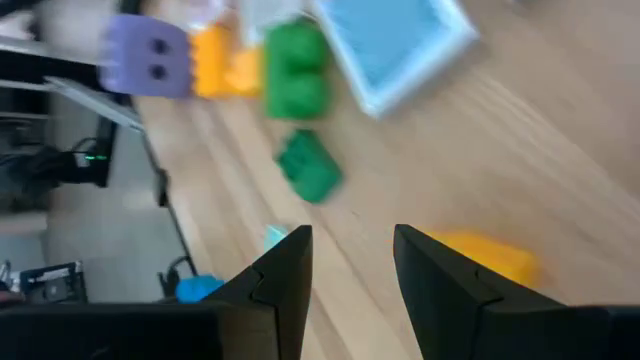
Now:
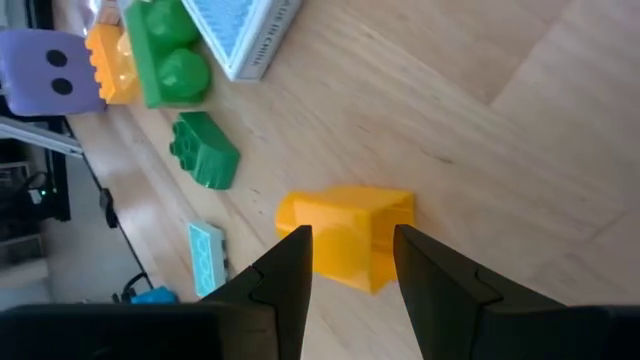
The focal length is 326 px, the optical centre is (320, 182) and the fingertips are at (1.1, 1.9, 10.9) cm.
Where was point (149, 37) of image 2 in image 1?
[285, 57]
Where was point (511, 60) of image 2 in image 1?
out of view
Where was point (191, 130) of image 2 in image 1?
[303, 146]
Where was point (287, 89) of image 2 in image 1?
[418, 132]
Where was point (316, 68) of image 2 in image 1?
[457, 124]
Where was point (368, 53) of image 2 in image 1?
[517, 123]
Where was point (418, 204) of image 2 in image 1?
[538, 265]
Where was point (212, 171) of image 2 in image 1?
[312, 185]
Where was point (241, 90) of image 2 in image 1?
[364, 122]
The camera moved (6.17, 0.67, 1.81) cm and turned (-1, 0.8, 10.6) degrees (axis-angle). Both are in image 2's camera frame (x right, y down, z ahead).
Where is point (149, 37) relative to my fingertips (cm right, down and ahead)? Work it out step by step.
Match in image 1: (285, 57)
Lens distortion: small
With the camera's turn undone = (285, 57) rotated by (1, -0.8, -10.6) degrees = (257, 59)
Disparity in x = 257 - 149 = 108 px
Pixels from centre = 257 - 320 = -63 px
Depth = (focal length * move right - pixels from centre * move ahead) / disparity = (326 * 6.17 - (-63) * 1.81) / 108 = (2011.42 - (-114.03)) / 108 = 2125.45 / 108 = 19.7 cm
Right of the camera = (x - centre x) * depth / focal length = (149 - 320) * 19.7 / 326 = -10.3 cm
Down from the camera = (y - centre y) * depth / focal length = (37 - 182) * 19.7 / 326 = -8.8 cm
From the fingertips = (right, down, depth) - fingertips = (-10.3, -8.8, 19.7) - (1.1, 1.9, 10.9) = (-11.4, -10.7, 8.8) cm
If I closed now, would that point be between the fingertips? no
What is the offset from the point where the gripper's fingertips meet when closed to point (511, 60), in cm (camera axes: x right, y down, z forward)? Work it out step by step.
Match in image 1: out of view, so can't triangulate
Estimated depth ≈ 9.5 cm
Right of the camera = (x - centre x) * depth / focal length = (511 - 320) * 9.5 / 326 = 5.6 cm
Down from the camera = (y - centre y) * depth / focal length = (60 - 182) * 9.5 / 326 = -3.6 cm
From the fingertips = (right, down, depth) - fingertips = (5.6, -3.6, 9.5) - (1.1, 1.9, 10.9) = (4.5, -5.5, -1.4) cm
If I closed now, would that point be between the fingertips? no
